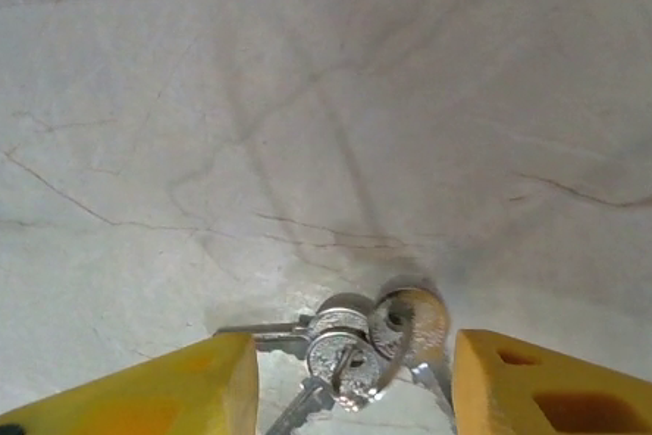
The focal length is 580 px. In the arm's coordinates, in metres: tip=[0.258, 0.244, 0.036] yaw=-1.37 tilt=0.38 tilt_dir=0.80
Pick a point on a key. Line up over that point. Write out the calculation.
Key: pixel (348, 338)
Where the gripper would land: (380, 299)
Error right in the picture ≈ -0.007 m
Error up in the picture ≈ -0.010 m
Picture right, in the arm's axes = (cos(yaw), sin(yaw)) = (cos(-1.37), sin(-1.37)) = (0.199, -0.980)
Picture up, in the arm's axes = (-sin(yaw), cos(yaw)) = (0.980, 0.199)
Move = error right × picture right + error up × picture up = -0.007 × (0.199, -0.980) + (-0.010) × (0.980, 0.199) = (-0.011, 0.005) m
New position = tip + move = (0.258, 0.244) + (-0.011, 0.005) = (0.247, 0.249) m
Length of the move = √((-0.011)² + 0.005²) = 0.012 m
Already lined up (within 0.02 m)? 0.012 < 0.02, so yes
